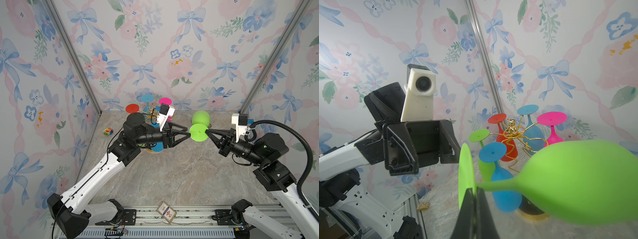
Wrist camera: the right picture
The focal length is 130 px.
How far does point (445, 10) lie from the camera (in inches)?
28.15

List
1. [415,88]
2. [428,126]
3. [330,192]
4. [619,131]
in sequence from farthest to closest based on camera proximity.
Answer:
[619,131]
[330,192]
[428,126]
[415,88]

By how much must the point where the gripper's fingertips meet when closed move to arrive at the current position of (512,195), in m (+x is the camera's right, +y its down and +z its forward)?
(0.093, 0.143, 0.269)

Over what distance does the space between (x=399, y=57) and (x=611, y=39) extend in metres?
0.805

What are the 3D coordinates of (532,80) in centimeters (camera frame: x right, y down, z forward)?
(27.7, -18.7, 70.2)

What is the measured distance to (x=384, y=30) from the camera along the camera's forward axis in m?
0.573

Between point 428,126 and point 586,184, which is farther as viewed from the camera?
point 428,126

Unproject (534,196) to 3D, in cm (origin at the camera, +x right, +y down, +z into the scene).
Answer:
(5.0, 6.6, 12.4)

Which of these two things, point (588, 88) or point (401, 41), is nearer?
point (588, 88)

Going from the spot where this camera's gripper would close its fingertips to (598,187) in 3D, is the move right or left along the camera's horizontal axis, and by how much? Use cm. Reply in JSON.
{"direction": "right", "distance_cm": 10.2}

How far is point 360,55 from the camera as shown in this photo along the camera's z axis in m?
0.544

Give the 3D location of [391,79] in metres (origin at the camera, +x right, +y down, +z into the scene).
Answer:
(-0.411, -0.178, 0.616)

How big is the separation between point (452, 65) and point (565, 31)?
54.7 centimetres

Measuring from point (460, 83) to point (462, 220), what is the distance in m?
0.804

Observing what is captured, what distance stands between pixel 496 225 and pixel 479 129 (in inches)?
34.90

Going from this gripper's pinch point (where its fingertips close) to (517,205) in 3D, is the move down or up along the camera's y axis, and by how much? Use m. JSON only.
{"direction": "down", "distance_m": 0.175}

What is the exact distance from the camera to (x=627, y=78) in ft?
1.412

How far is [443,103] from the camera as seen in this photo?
2.545 ft

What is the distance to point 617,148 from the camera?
14.2 centimetres

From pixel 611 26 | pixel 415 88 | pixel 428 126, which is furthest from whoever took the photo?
pixel 611 26

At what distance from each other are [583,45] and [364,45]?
84.9 cm

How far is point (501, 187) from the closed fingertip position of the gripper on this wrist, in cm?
3.7

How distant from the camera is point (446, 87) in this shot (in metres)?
0.772

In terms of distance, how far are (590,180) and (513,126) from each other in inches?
12.00

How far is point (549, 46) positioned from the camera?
567 mm

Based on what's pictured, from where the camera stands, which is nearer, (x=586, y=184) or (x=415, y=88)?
(x=586, y=184)

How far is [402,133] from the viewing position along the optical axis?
163mm
